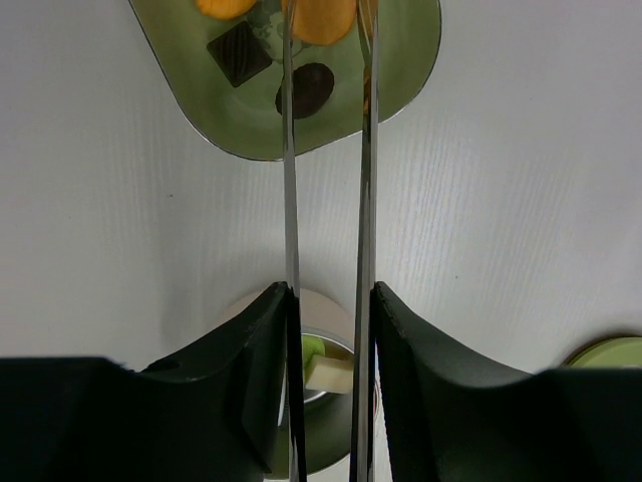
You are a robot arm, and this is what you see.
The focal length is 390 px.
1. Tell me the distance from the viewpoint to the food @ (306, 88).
22.5 centimeters
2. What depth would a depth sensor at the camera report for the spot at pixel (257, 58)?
22.0 centimeters
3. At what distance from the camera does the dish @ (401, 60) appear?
22.0 centimeters
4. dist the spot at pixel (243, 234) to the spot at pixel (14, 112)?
14.8 centimeters
